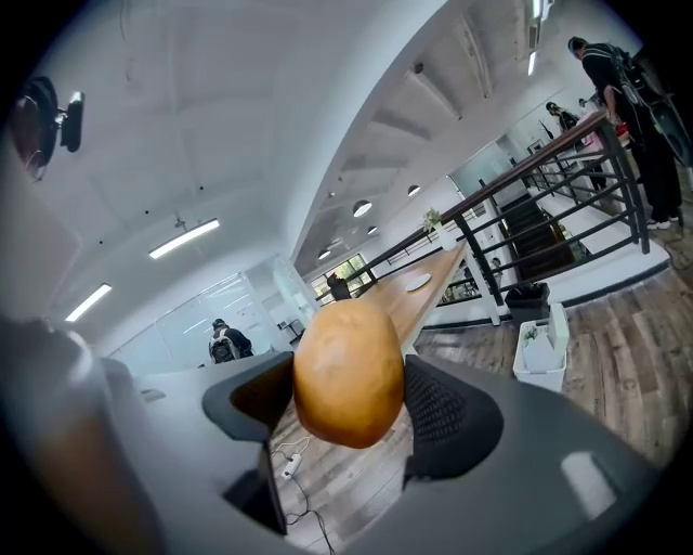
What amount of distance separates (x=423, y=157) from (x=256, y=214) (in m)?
5.259

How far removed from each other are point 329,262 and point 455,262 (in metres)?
6.014

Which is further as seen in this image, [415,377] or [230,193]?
[230,193]

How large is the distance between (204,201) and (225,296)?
195.7 cm

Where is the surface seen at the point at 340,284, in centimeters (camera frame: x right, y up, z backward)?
(-9.6, -12.3, -233.2)

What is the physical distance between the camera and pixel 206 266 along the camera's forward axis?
289.9 cm

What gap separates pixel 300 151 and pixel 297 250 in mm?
2172

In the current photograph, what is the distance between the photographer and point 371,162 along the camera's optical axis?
3.912 metres

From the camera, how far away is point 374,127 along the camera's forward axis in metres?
2.728

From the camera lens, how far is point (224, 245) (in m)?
3.150

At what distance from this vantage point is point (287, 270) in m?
3.717

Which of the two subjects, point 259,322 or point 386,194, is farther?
point 386,194

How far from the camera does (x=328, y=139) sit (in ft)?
4.608

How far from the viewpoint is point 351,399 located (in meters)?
0.070

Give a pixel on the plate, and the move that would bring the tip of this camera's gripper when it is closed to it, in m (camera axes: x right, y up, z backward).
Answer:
[417,283], offset (0.392, 0.012, -0.747)

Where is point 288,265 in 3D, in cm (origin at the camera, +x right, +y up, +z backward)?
(-139.5, 26.2, -374.8)

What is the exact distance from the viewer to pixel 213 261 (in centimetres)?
299.6
